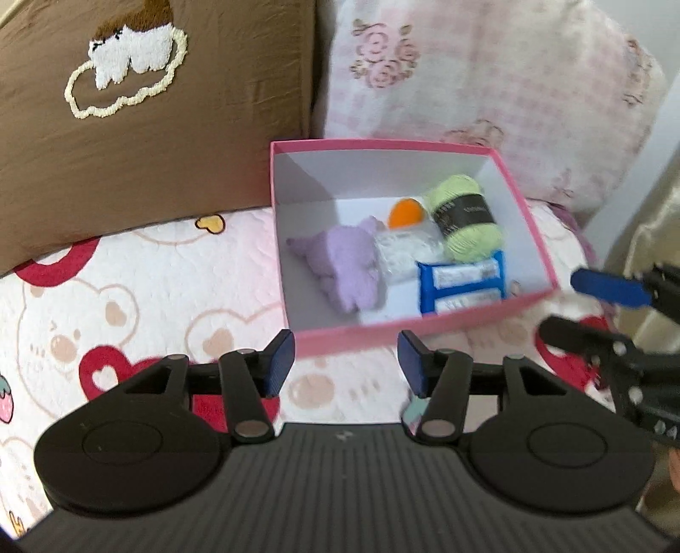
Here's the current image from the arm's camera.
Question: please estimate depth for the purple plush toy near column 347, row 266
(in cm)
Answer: 34.0 centimeters

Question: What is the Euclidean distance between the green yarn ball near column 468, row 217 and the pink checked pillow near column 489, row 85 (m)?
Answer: 0.167 meters

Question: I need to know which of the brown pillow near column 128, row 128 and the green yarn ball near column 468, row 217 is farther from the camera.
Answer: The green yarn ball

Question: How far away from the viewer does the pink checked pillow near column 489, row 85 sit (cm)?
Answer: 30.7 centimeters

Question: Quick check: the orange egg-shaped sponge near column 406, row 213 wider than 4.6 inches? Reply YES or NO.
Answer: NO

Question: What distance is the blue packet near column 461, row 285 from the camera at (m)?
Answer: 0.348 meters

